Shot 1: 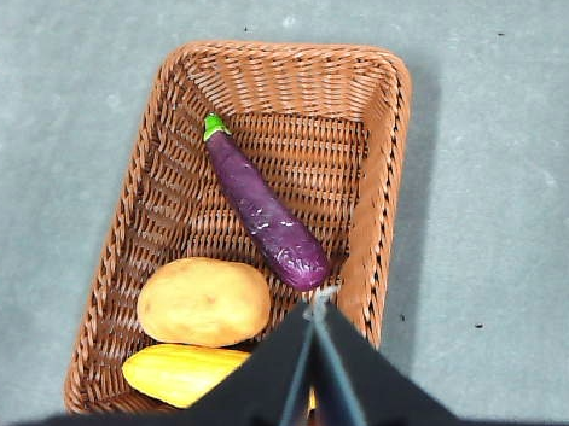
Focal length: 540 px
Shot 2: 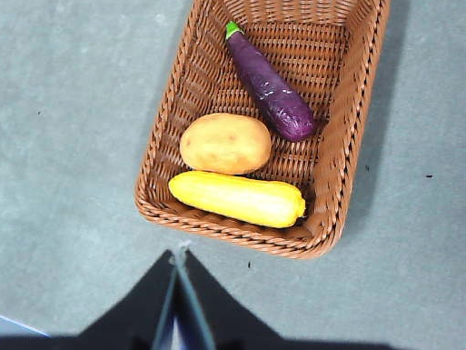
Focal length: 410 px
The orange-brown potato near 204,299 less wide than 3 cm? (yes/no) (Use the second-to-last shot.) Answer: No.
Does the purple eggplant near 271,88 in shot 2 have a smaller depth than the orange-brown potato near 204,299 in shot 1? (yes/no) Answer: No.
